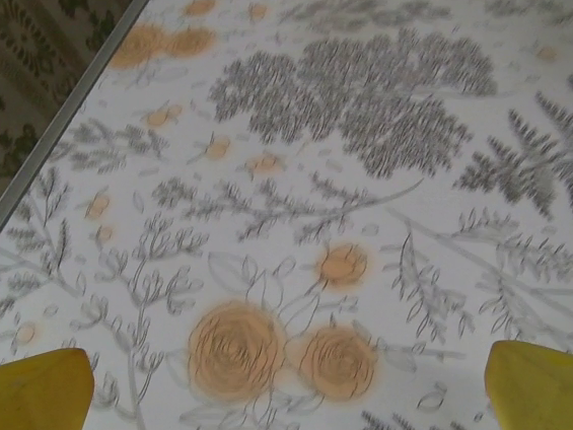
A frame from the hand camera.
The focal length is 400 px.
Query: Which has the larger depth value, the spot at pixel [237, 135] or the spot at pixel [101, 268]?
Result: spot at pixel [237, 135]
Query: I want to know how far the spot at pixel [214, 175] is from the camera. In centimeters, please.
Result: 20.4
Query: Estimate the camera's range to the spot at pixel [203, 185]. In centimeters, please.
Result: 20.2
